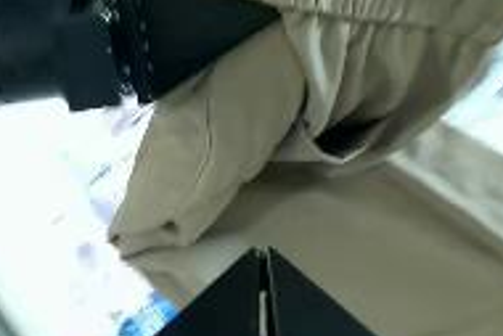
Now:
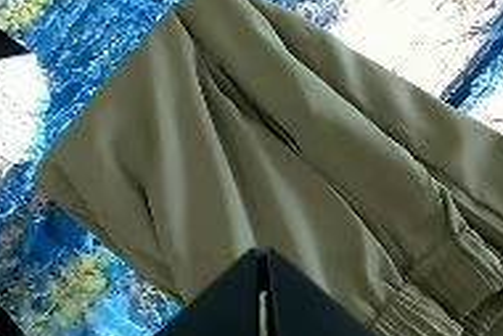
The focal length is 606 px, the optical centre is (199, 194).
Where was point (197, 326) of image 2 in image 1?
on the gripper
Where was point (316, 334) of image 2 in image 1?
on the gripper
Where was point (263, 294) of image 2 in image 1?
on the gripper
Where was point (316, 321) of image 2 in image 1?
on the gripper
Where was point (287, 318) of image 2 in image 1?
on the gripper
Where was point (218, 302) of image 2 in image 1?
on the gripper
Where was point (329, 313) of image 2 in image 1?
on the gripper
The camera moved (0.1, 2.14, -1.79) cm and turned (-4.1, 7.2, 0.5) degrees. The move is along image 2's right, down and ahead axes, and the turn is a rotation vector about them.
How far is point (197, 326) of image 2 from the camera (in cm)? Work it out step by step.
In image 1: it moves with the camera, so can't triangulate
Depth ≈ 12.0 cm
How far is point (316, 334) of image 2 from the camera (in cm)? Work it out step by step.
In image 1: it moves with the camera, so can't triangulate
Depth ≈ 11.6 cm
